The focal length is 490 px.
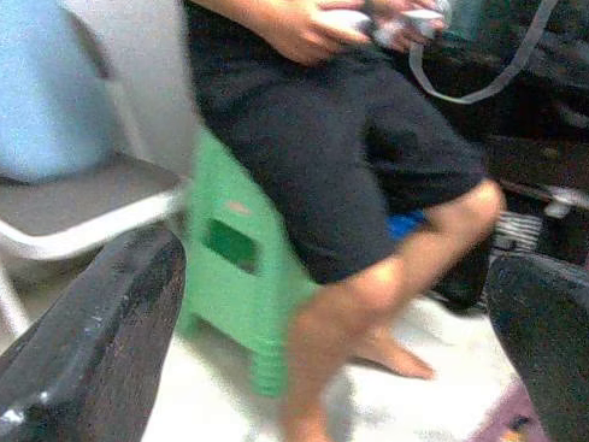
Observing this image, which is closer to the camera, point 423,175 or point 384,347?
point 423,175

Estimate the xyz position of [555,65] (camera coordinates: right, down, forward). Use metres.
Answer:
(0.510, -0.303, 0.939)

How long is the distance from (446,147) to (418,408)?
56.5cm

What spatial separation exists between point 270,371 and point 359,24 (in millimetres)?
706

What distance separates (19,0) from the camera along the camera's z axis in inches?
37.39

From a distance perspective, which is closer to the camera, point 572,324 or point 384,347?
point 572,324

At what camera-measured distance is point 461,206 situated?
862 mm

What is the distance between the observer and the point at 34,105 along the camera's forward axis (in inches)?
38.15

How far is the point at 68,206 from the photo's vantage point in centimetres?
94.4

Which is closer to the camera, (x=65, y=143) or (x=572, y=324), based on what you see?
(x=572, y=324)

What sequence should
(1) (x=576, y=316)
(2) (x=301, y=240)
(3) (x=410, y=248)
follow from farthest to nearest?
(3) (x=410, y=248) → (2) (x=301, y=240) → (1) (x=576, y=316)

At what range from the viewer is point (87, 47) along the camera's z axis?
3.492 ft

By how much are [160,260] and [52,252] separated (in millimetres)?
879

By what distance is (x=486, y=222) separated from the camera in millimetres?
867

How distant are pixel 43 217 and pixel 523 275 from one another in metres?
0.963

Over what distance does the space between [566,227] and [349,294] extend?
650 millimetres

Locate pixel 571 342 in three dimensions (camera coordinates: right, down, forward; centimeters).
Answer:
(4.4, 1.9, 7.5)

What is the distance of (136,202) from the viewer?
3.165 feet

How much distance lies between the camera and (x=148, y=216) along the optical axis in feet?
3.162

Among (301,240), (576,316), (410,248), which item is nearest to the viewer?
(576,316)

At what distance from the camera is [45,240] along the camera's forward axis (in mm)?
858

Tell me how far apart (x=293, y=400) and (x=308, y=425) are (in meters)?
0.065

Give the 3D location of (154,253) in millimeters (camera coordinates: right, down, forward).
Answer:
(-22, 5, 78)
